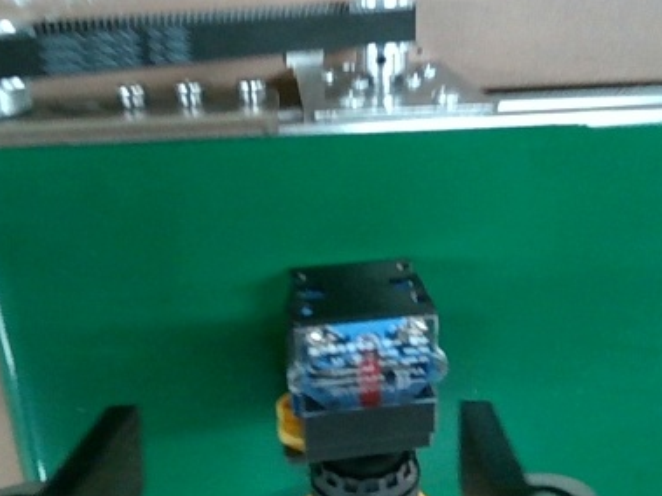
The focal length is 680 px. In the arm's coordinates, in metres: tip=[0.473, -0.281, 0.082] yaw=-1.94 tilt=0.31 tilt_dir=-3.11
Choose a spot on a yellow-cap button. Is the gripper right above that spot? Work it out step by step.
Yellow-cap button: at (365, 360)
Where the gripper would land: (301, 429)
Error right in the image ≈ 0.015 m
Error up in the image ≈ 0.022 m
Image right, in the arm's axes = (cos(yaw), sin(yaw)) = (cos(-1.94), sin(-1.94)) = (-0.361, -0.933)
Image up, in the arm's axes = (-sin(yaw), cos(yaw)) = (0.933, -0.361)
Move = error right × image right + error up × image up = 0.015 × (-0.361, -0.933) + 0.022 × (0.933, -0.361) = (0.015, -0.022) m
New position = tip + move = (0.473, -0.281) + (0.015, -0.022) = (0.488, -0.303) m
Distance to move = √(0.015² + (-0.022)²) = 0.027 m
Lined up (within 0.02 m)? 0.027 ≥ 0.02, so no
